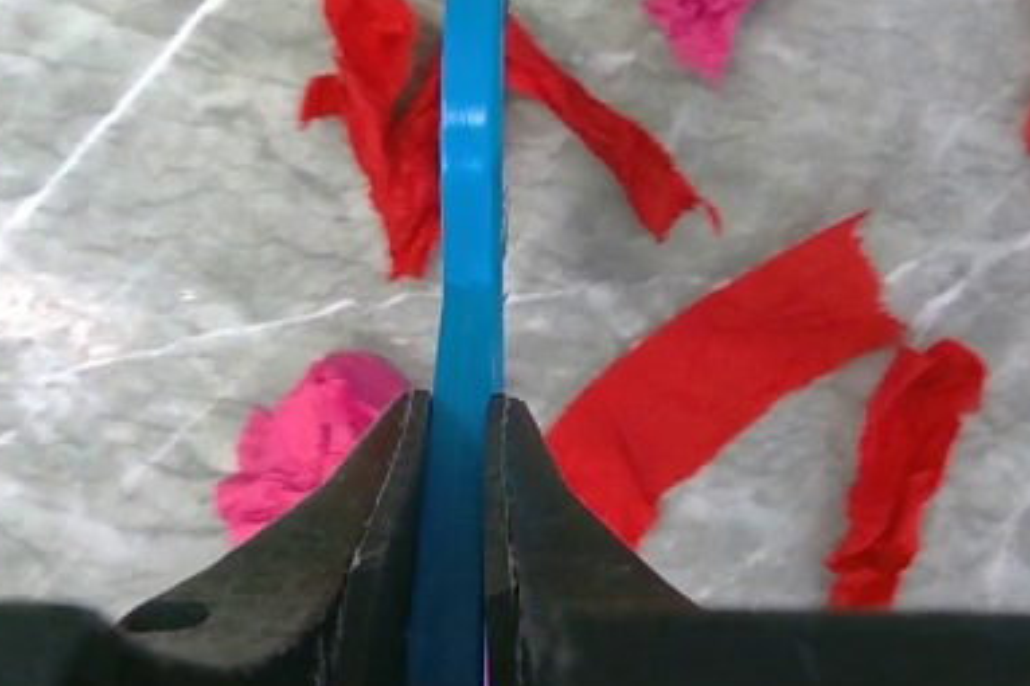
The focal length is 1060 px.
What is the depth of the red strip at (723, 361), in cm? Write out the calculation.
True size: about 3.9 cm
Endpoints: (686, 313), (764, 413)
Apparent size = sqrt((764 - 686)^2 + (413 - 313)^2) = 127 px
Distance = focal length * true size / apparent size = 1060 * 3.9 / 127 = 32.6 cm
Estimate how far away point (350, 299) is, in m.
0.305
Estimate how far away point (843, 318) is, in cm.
30.7
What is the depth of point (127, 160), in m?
0.295
